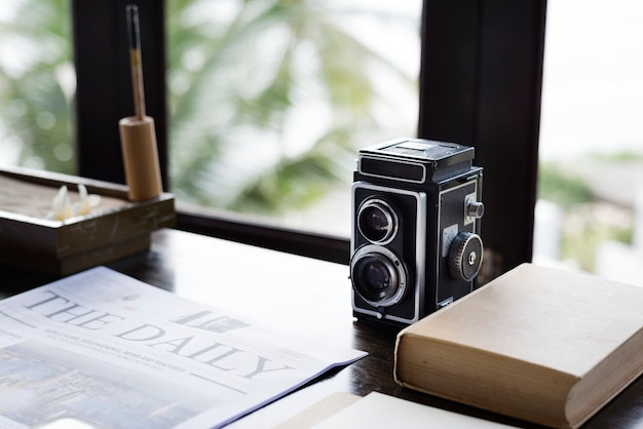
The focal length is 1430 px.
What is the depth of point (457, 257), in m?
1.115
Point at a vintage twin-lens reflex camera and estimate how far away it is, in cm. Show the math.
Position in the image: (414, 229)
Endpoints: (398, 323), (428, 141)
Size in pixels = sqrt((428 - 398)^2 + (323 - 141)^2) = 184 px
Real size ≈ 14.4 cm
Distance from the camera = focal length * real size / size in pixels = 1430 * 14.4 / 184 = 111.9 cm
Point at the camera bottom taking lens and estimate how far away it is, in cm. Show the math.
Position in the image: (378, 276)
Endpoints: (362, 247), (394, 303)
Size in pixels = sqrt((394 - 362)^2 + (303 - 247)^2) = 64 px
Real size ≈ 5.1 cm
Distance from the camera = focal length * real size / size in pixels = 1430 * 5.1 / 64 = 114.0 cm
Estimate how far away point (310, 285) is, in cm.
124.1
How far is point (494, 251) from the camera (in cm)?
138.4
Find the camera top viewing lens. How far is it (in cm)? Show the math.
Position in the image: (377, 221)
Endpoints: (368, 200), (386, 241)
Size in pixels = sqrt((386 - 368)^2 + (241 - 200)^2) = 45 px
Real size ≈ 3.5 cm
Distance from the camera = focal length * real size / size in pixels = 1430 * 3.5 / 45 = 111.2 cm
